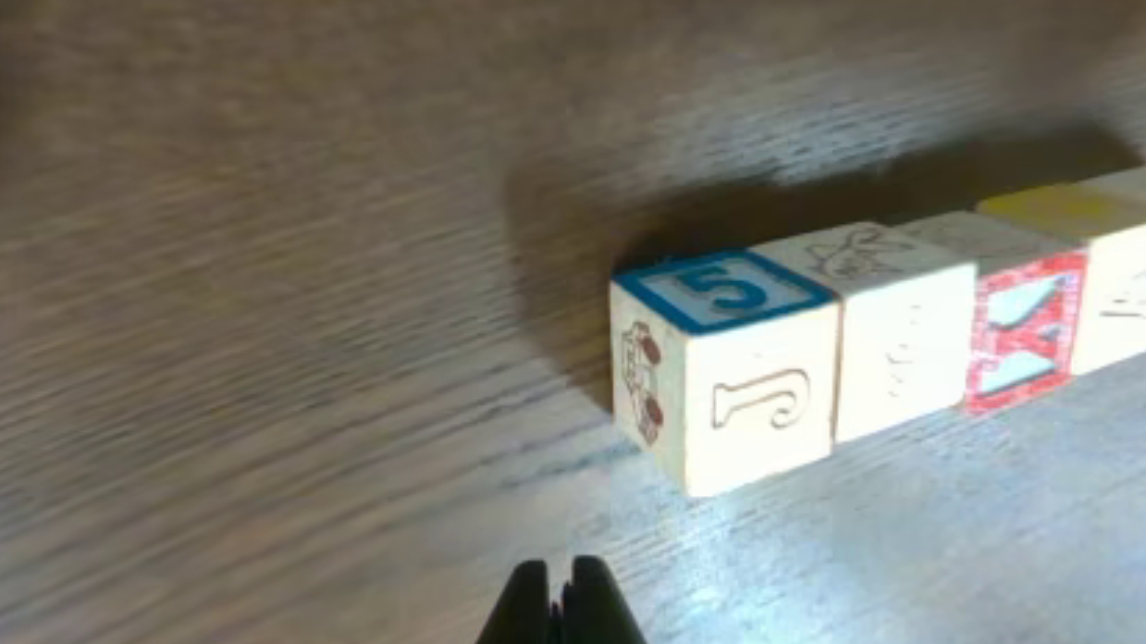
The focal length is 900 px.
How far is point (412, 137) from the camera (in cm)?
14.5
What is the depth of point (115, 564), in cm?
14.6
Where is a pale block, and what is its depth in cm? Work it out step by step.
Pixel: (894, 276)
Edge pixels: (854, 226), (917, 415)
Size in the image = sqrt((917 - 854)^2 + (415 - 226)^2) = 199 px
Actual size: about 3.8 cm
Depth = focal length * actual size / size in the image = 900 * 3.8 / 199 = 17.2 cm
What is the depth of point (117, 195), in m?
0.130
